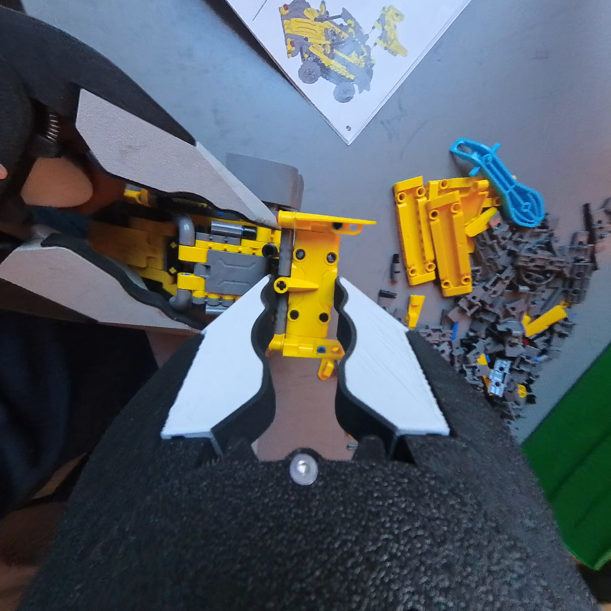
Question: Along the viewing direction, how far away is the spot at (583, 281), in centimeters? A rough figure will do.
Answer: Approx. 23 centimeters.

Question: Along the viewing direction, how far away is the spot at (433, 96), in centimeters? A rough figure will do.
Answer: Approx. 20 centimeters.

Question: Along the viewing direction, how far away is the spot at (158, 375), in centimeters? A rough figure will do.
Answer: Approx. 8 centimeters.

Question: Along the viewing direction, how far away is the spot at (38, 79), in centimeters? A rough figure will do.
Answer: Approx. 9 centimeters.

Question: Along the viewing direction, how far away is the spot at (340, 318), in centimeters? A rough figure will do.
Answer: Approx. 11 centimeters.

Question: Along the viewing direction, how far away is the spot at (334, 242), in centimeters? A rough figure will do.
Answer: Approx. 13 centimeters.

